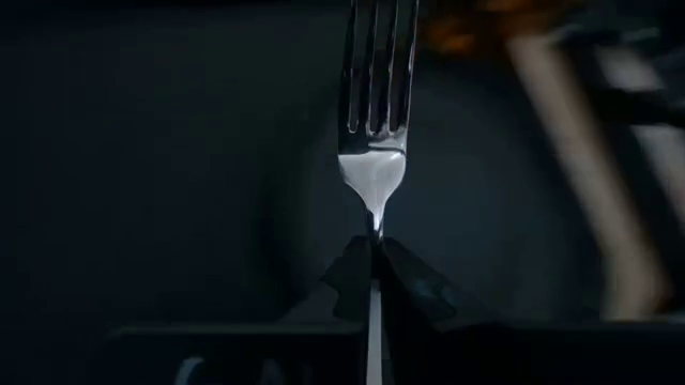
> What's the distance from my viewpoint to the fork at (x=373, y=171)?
10.3cm
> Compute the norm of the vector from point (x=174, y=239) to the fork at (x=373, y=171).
14.0cm
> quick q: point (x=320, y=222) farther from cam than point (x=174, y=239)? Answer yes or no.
yes
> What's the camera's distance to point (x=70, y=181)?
17.6cm
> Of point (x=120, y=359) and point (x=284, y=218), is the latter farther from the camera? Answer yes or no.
yes
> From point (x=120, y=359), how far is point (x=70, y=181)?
18.7cm
